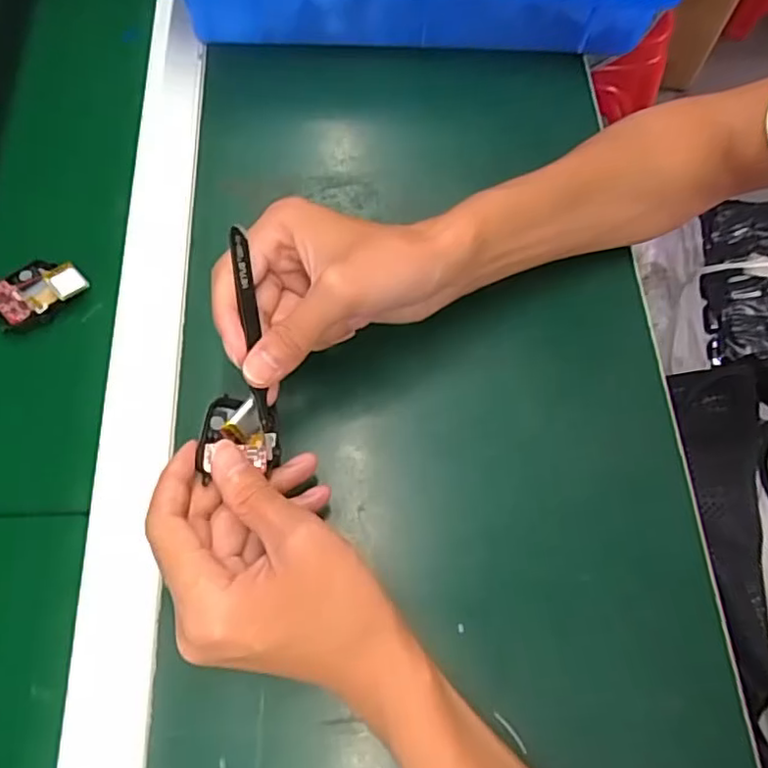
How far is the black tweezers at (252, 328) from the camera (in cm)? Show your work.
Edges: (236, 226), (266, 432)
True size across the view ~ 10.5 cm
Size in pixels = sqrt((266 - 236)**2 + (432 - 226)**2) = 208 px
Focal length ~ 630 px
Distance from the camera = focal length * true size / size in pixels = 630 * 10.5 / 208 = 31.8 cm
